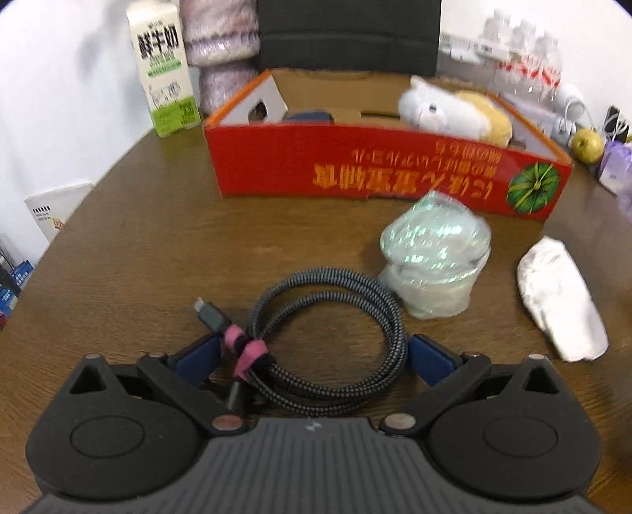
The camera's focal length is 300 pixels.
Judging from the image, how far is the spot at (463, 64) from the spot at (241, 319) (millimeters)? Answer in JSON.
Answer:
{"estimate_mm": 461}
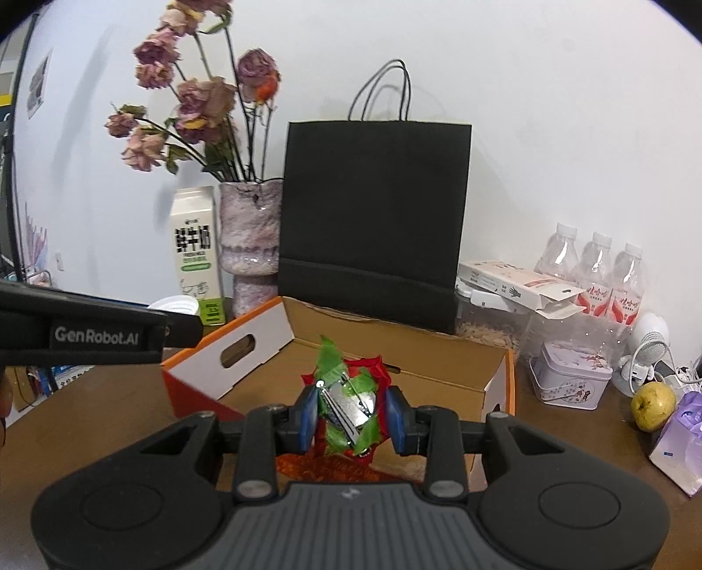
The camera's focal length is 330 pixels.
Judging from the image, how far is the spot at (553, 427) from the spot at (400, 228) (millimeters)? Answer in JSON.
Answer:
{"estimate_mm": 315}
